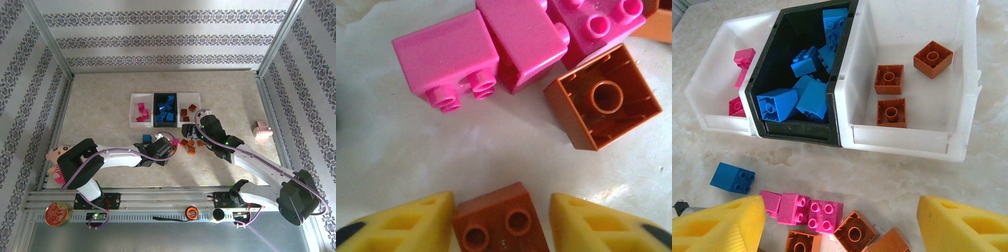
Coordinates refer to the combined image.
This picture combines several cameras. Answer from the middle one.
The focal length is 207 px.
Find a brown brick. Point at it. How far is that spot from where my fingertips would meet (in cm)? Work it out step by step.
Where the fingertips would meet: at (502, 203), depth ≈ 9.4 cm
Brown brick: at (499, 220), depth ≈ 7.6 cm
Forward = object depth − fingertip depth = 7.6 − 9.4 = -1.8 cm
Right of the fingertips ≈ -0.1 cm
Down from the fingertips ≈ 0.0 cm
Straight-line distance = √(forward² + right² + down²) = √((-1.8)² + (-0.1)² + 0.0²) = 1.8 cm
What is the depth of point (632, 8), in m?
0.08
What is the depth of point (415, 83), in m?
0.07
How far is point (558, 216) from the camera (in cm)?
8.2
